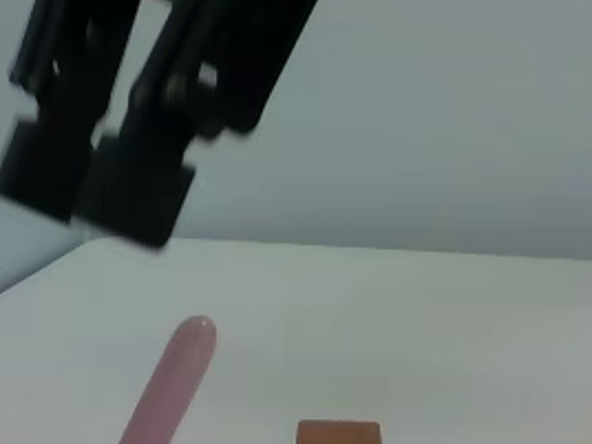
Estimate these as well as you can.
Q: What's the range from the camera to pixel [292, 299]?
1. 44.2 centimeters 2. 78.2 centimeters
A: 2. 78.2 centimeters
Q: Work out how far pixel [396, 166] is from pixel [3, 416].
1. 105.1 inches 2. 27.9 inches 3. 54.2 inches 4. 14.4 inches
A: 4. 14.4 inches
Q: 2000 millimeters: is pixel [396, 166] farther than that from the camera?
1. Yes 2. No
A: 2. No
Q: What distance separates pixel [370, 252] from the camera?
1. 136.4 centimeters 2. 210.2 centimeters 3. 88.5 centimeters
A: 3. 88.5 centimeters
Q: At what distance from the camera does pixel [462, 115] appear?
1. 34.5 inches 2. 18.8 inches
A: 1. 34.5 inches
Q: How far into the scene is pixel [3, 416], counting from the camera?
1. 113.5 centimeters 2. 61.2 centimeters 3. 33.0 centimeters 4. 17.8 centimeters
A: 2. 61.2 centimeters
